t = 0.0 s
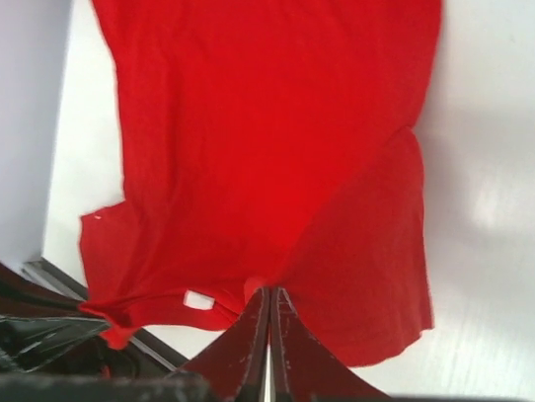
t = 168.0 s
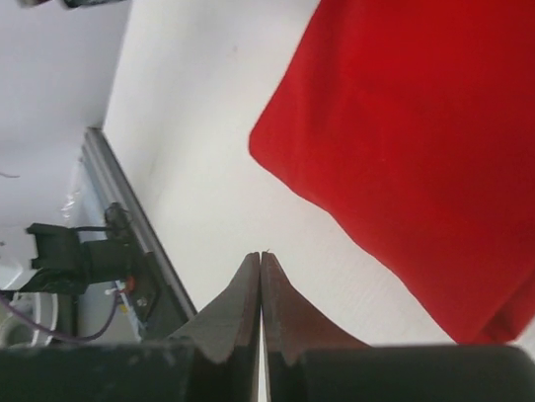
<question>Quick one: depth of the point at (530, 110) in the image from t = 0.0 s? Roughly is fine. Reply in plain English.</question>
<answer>The point at (530, 110) in the image from t = 0.0 s sits about 11 inches away.</answer>
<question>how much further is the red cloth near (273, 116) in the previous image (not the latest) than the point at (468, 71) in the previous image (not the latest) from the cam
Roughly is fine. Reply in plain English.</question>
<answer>It's 4 inches farther away.</answer>
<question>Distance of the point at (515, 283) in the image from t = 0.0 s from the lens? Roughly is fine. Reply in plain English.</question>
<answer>I'd estimate 11 inches.</answer>
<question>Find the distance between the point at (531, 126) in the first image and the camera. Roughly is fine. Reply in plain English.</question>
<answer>It's roughly 11 inches from the lens.</answer>
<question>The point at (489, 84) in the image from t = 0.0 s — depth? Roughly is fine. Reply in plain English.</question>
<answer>11 inches or so.</answer>
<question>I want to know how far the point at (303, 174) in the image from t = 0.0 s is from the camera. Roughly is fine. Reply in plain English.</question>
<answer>Roughly 15 inches.</answer>
